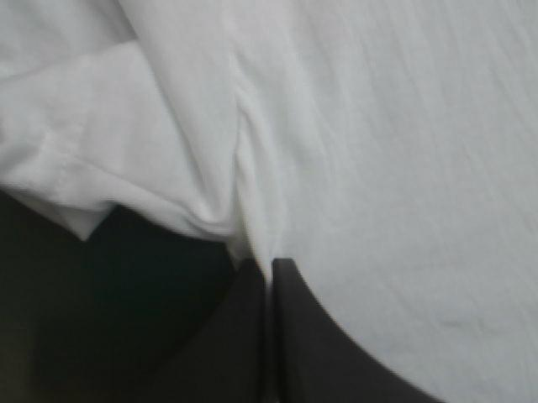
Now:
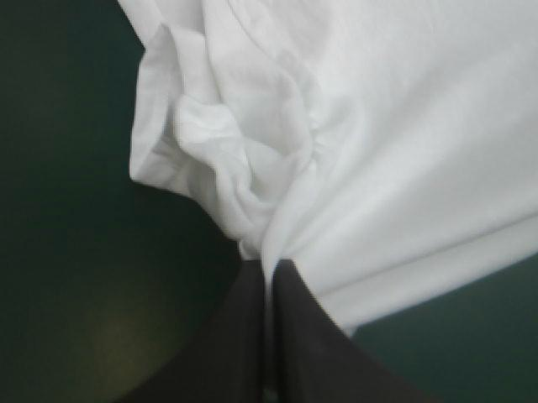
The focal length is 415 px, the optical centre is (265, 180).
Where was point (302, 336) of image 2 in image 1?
on the gripper
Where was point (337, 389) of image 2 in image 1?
on the gripper
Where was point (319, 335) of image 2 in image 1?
on the gripper
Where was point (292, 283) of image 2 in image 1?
on the gripper
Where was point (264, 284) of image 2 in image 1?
on the gripper
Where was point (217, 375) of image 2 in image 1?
on the gripper
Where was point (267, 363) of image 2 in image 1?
on the gripper
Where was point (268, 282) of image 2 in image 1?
on the gripper
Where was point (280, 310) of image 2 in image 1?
on the gripper
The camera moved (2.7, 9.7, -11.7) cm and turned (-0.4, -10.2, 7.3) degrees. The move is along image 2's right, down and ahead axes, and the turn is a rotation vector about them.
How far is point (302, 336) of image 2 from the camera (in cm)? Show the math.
Same point in image 1: it moves with the camera, so can't triangulate
Depth ≈ 7.8 cm
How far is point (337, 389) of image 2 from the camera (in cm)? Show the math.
Same point in image 1: it moves with the camera, so can't triangulate
Depth ≈ 6.0 cm
